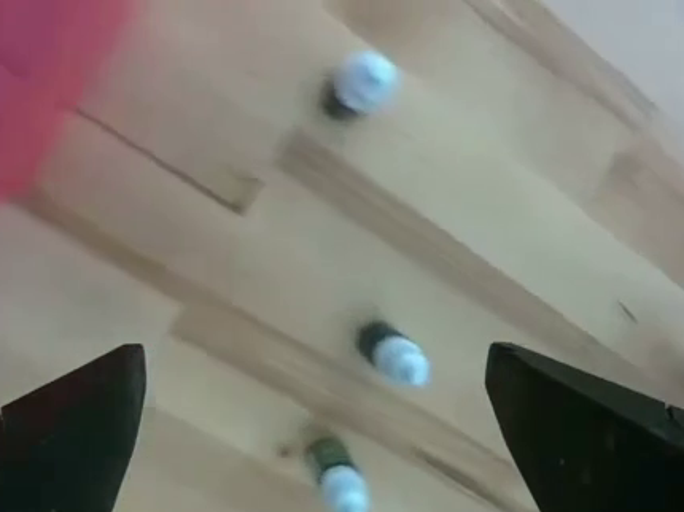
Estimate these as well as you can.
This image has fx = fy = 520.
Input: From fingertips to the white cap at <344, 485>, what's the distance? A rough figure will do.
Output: approx. 11 centimeters
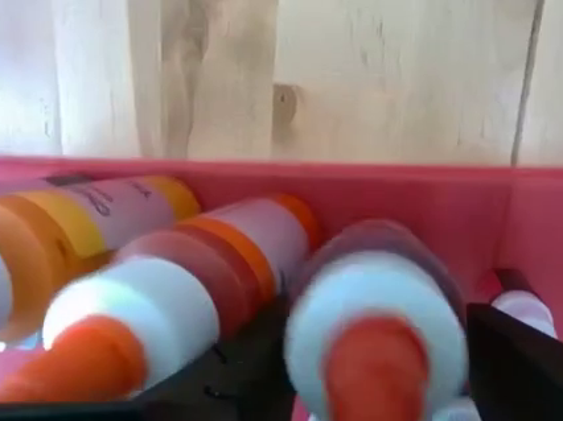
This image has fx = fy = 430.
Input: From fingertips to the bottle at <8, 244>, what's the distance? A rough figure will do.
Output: approx. 9 centimeters
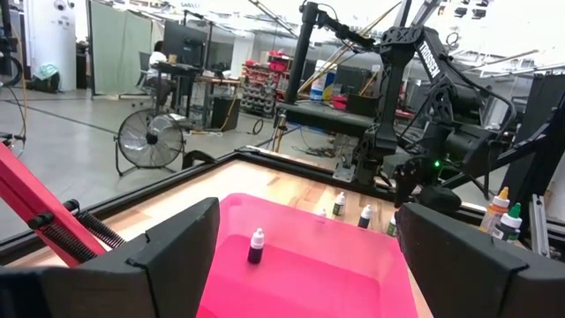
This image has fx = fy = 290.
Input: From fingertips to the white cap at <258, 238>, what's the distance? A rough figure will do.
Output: approx. 33 centimeters
